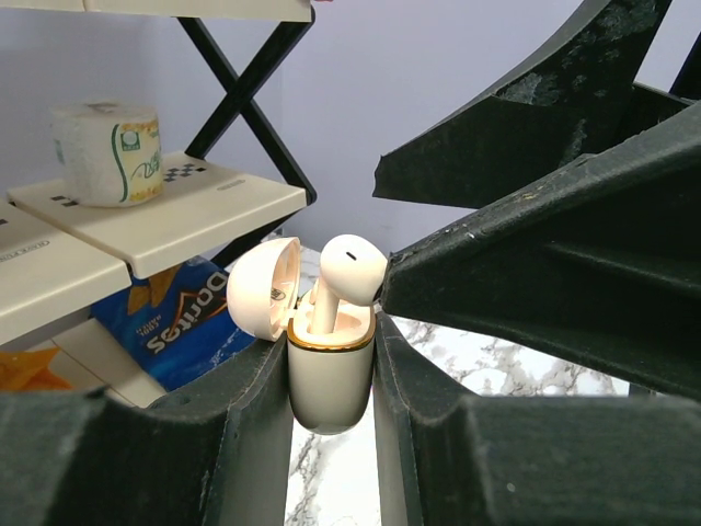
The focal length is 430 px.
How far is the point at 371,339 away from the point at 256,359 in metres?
0.03

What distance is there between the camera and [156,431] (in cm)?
4.3

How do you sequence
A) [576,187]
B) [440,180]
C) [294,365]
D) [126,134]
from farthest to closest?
[126,134] → [440,180] → [294,365] → [576,187]

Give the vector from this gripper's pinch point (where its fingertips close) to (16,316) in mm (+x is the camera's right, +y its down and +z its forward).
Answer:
(-226, 14, 144)

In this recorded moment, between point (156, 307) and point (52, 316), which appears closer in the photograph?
point (52, 316)

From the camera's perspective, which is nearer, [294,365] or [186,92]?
[294,365]

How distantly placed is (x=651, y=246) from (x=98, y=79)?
0.65 meters

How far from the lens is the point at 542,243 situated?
0.281 ft

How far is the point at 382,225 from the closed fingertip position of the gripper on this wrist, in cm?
69.0

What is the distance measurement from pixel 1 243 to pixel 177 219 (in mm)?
148

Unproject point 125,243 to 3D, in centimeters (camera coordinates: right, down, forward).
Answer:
(-20.5, -2.2, 38.3)

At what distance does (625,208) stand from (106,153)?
0.47 m

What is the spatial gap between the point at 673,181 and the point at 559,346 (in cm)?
4.0

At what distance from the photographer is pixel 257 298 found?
10.1 centimetres

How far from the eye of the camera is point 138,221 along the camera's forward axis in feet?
1.40

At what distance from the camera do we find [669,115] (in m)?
0.13

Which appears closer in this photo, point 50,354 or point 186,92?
point 50,354

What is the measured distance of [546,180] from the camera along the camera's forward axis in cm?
8.7

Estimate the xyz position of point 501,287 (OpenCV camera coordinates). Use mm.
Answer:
(32, 4, 93)

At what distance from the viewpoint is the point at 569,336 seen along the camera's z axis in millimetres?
96

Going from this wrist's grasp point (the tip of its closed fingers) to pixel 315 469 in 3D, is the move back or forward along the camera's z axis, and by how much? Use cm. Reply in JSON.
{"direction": "forward", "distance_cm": 31.0}

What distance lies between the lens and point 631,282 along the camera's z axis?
0.289ft

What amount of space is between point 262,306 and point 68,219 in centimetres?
41.8

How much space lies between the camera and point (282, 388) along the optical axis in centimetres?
10.5

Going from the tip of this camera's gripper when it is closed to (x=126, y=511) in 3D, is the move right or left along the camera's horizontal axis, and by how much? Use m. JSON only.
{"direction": "left", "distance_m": 0.016}

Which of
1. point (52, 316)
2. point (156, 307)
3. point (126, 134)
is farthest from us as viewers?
point (156, 307)

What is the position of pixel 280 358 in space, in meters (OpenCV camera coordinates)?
(-0.018, 0.022, 0.105)
